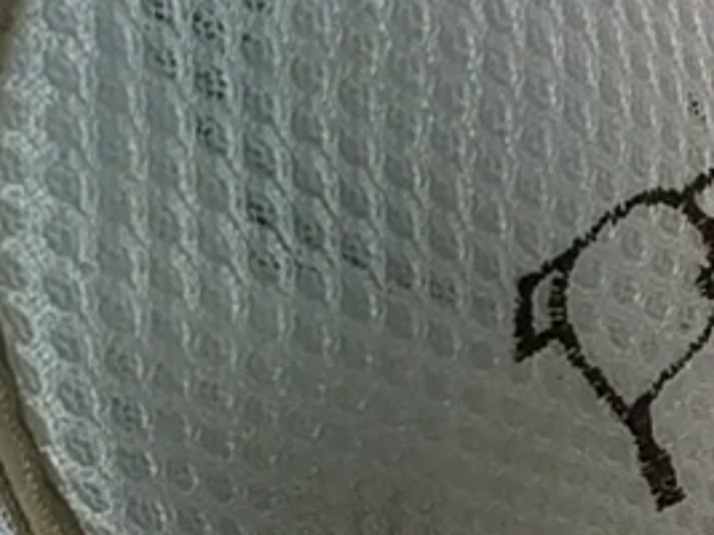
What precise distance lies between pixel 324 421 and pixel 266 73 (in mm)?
33

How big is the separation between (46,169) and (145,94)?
0.010 m

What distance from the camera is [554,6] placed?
8.4 centimetres

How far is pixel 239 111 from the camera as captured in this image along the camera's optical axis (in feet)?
0.249

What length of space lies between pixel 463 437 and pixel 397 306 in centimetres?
1.6

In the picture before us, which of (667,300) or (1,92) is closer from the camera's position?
(1,92)

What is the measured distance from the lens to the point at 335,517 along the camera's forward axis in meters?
0.088

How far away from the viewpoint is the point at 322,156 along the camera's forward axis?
80 millimetres

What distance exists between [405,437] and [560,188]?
0.093 ft

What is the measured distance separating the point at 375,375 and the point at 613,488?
0.108ft

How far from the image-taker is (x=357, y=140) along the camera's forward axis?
8.0 centimetres

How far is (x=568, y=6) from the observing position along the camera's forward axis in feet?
0.278

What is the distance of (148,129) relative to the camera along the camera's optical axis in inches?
2.93

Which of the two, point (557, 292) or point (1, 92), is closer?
point (1, 92)

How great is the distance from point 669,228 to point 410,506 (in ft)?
0.129

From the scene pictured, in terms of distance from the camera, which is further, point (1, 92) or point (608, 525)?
point (608, 525)

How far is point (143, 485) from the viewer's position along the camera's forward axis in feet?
0.261

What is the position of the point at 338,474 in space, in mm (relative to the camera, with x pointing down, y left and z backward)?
(20, 2, -87)

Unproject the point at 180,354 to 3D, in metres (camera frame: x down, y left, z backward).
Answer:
(0.008, 0.015, -0.079)

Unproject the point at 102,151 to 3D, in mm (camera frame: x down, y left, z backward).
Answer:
(-9, 21, -73)

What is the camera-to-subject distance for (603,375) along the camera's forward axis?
9.5 centimetres
